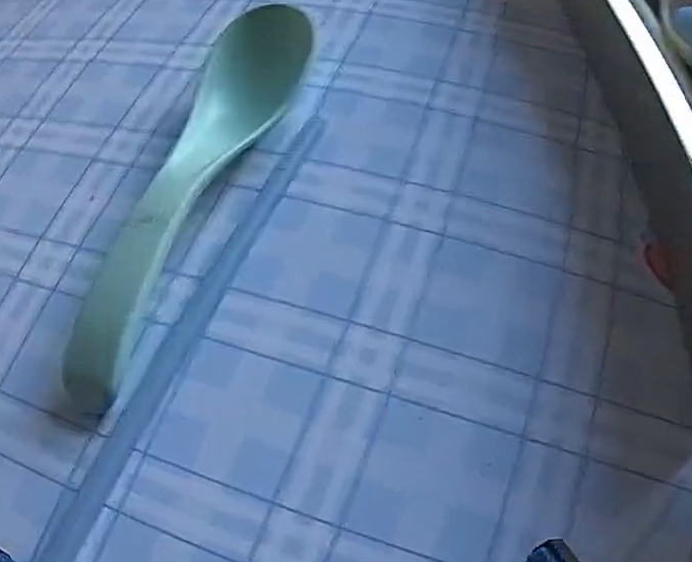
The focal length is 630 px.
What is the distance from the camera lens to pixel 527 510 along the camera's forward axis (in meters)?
0.133

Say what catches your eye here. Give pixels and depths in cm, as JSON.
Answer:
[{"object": "blue chopstick", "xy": [171, 342], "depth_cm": 16.0}]

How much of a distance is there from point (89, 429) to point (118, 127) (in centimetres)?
11.2

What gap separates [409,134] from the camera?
0.197 metres

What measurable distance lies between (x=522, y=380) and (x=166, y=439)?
0.090 metres

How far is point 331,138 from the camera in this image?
0.648 feet

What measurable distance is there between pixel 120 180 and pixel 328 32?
0.325 feet

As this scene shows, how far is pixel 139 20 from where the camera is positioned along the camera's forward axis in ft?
0.806

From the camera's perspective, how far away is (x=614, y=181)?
0.185 meters

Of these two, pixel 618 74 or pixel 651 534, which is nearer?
pixel 651 534

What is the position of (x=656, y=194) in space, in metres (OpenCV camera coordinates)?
(0.092, -0.028, 0.168)

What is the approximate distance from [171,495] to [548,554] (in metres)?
0.087

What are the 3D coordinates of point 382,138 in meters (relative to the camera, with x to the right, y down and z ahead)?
(0.012, -0.045, 0.197)

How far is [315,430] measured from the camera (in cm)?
14.6

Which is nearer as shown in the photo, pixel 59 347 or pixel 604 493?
pixel 604 493

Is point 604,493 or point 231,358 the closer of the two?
point 604,493

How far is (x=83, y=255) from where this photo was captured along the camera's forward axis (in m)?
0.178

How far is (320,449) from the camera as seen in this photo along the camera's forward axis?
143 mm
